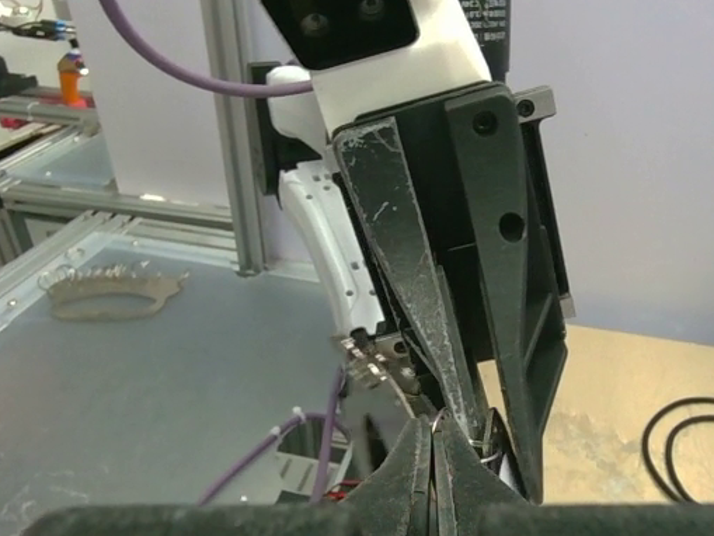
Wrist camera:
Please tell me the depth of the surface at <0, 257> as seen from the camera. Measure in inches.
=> about 47.4 in
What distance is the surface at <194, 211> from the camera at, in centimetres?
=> about 97.7 cm
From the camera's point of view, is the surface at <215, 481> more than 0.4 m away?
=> yes
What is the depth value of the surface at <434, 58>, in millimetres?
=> about 201 mm
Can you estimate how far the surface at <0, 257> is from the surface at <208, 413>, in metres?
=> about 0.804 m
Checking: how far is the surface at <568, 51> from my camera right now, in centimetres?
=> about 59.2 cm
